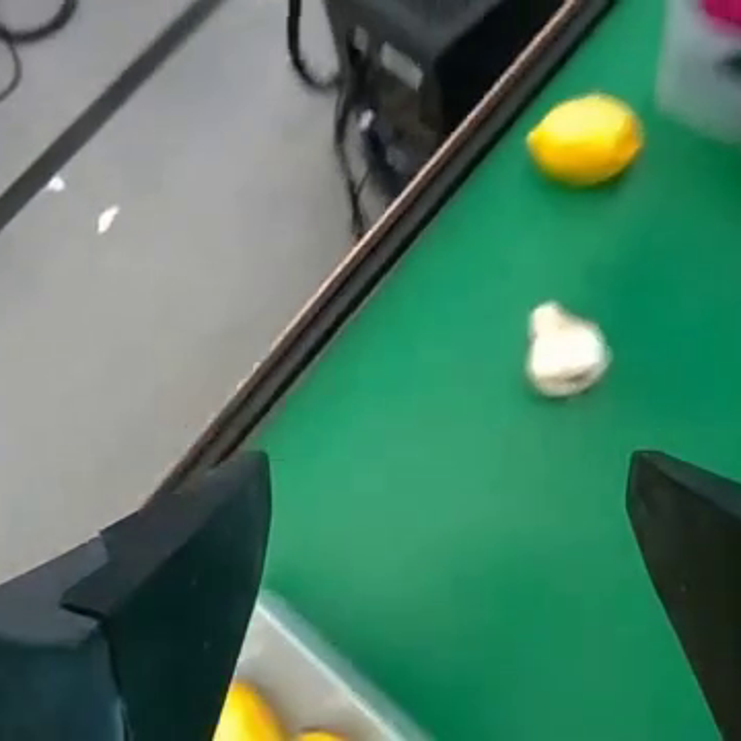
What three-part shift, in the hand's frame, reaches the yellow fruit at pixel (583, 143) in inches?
5 inches to the right, 2 inches up, 14 inches forward

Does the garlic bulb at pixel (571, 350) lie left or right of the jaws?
right

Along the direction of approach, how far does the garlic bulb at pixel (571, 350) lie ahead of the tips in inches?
around 11 inches

